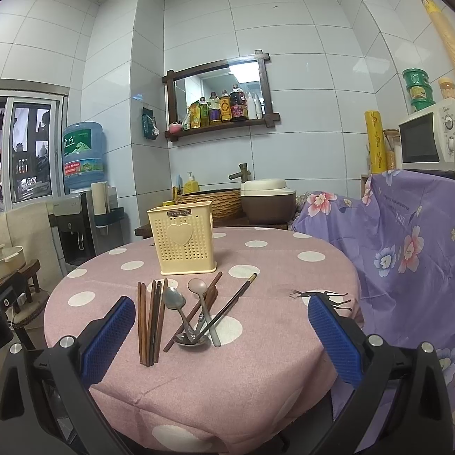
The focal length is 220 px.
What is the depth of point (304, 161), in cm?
119.0
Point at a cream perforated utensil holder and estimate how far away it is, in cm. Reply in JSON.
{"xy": [186, 238], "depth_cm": 46.5}
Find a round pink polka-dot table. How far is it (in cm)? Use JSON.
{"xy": [273, 350], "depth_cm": 23.2}
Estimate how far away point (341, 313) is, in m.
0.272
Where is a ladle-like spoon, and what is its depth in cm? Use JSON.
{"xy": [194, 345], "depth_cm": 24.2}
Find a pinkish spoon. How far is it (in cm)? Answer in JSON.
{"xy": [196, 286], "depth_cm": 37.3}
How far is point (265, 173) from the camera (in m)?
1.284
